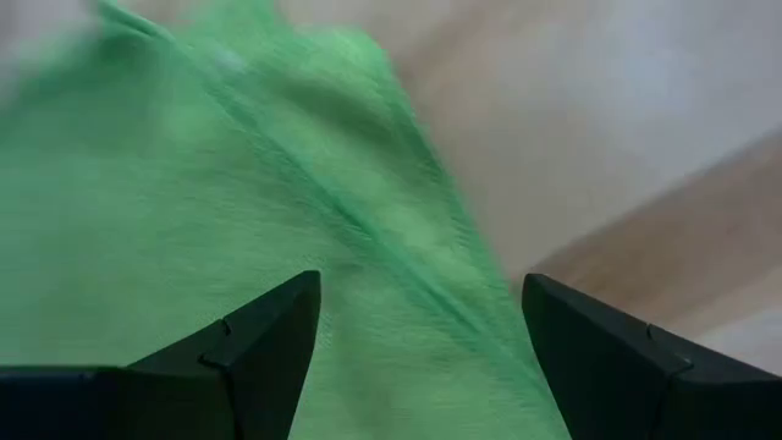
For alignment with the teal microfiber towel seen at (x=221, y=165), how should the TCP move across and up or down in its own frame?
6.8 cm left, then 2.9 cm up
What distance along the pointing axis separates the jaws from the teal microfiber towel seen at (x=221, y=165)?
around 3.4 cm
